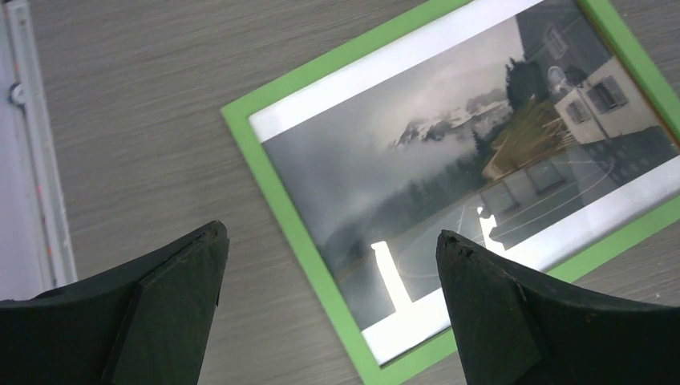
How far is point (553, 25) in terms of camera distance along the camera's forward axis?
1.308ft

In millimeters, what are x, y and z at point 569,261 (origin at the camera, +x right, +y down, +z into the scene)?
(241, 71, 360)

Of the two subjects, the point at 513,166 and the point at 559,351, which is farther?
the point at 513,166

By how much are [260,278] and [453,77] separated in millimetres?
309

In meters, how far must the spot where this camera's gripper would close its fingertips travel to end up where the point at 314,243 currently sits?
0.225

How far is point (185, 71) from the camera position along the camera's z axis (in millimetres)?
399

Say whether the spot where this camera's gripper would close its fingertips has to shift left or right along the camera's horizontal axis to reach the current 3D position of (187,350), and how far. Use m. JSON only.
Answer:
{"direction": "left", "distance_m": 0.045}

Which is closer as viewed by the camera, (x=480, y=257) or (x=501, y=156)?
(x=480, y=257)

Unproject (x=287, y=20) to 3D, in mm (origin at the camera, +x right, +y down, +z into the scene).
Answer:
(-62, -203, 406)

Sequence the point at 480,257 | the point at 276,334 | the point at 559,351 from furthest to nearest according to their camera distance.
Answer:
1. the point at 276,334
2. the point at 480,257
3. the point at 559,351

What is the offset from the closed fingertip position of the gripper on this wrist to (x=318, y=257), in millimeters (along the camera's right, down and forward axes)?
(-19, 50, 219)

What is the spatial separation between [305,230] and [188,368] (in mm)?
263

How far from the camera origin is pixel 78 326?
63 millimetres

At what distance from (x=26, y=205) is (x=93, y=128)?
4.93 inches

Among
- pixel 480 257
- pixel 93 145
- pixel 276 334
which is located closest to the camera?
pixel 480 257

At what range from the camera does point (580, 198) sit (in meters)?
0.371

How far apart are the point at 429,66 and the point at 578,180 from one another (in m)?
0.206

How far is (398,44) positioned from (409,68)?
3.2 centimetres

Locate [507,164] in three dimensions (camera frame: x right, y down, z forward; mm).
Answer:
(184, -32, 377)

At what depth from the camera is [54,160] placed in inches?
15.33

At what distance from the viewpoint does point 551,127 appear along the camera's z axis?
382 millimetres

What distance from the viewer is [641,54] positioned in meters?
0.388

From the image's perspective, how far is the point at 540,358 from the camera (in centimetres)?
7.4

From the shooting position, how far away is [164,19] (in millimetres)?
408

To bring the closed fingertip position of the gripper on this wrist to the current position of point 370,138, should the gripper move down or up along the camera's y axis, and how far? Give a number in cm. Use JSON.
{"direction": "up", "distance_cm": 7.9}

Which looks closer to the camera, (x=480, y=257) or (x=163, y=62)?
(x=480, y=257)
